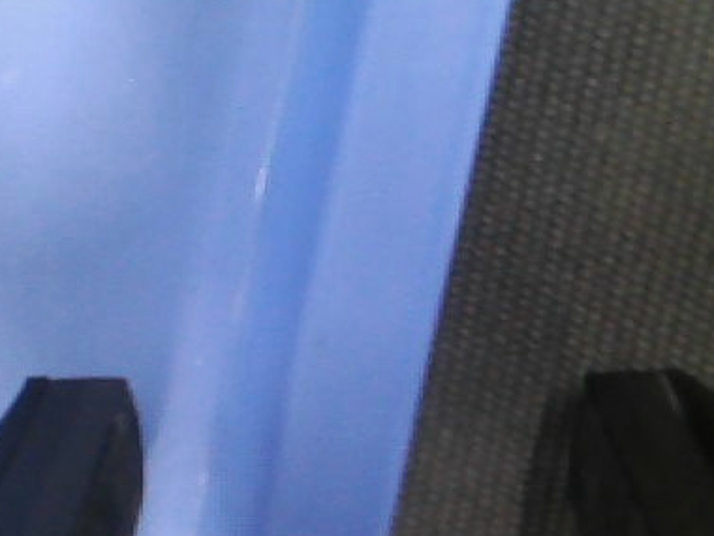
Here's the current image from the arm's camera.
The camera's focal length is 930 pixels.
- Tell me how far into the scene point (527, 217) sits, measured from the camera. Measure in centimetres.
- 11.4 centimetres
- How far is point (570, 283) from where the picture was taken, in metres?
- 0.116 metres
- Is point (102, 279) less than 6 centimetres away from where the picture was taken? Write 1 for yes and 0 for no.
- 0
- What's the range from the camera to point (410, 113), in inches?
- 3.6 inches
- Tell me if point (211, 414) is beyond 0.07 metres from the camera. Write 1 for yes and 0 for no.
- 1
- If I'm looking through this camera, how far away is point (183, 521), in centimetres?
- 12.8 centimetres
